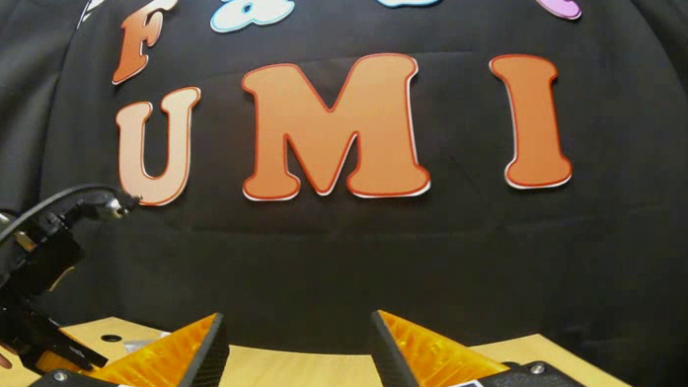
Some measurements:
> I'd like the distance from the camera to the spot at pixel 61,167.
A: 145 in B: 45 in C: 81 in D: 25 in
D
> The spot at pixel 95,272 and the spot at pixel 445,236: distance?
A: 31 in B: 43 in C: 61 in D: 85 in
A
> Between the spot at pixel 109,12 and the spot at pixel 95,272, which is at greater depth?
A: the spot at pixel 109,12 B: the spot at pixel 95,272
A
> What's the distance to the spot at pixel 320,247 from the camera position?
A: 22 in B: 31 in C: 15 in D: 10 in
A
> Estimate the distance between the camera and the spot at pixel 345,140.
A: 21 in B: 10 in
A
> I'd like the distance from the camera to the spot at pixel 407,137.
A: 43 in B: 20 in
B
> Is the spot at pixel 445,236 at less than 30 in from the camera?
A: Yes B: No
A
